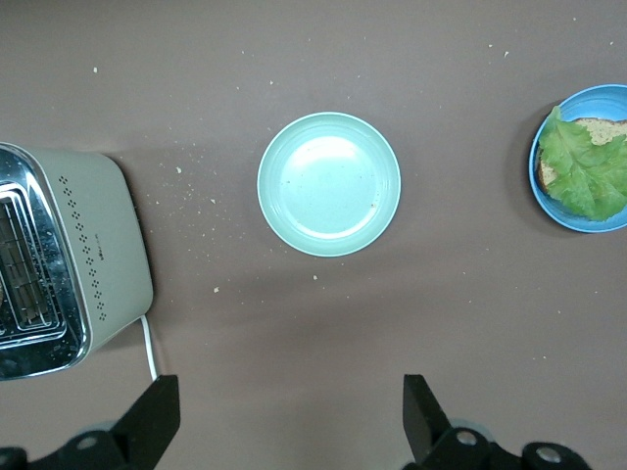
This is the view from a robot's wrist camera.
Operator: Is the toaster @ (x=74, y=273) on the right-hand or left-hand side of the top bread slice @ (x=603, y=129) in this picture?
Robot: left
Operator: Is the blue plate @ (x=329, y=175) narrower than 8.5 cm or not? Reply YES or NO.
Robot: NO
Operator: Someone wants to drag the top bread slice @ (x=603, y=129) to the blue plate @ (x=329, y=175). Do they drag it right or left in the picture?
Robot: left
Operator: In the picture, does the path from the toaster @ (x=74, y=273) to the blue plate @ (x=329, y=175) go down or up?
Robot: up
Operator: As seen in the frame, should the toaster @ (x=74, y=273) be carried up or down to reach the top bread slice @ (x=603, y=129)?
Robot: up
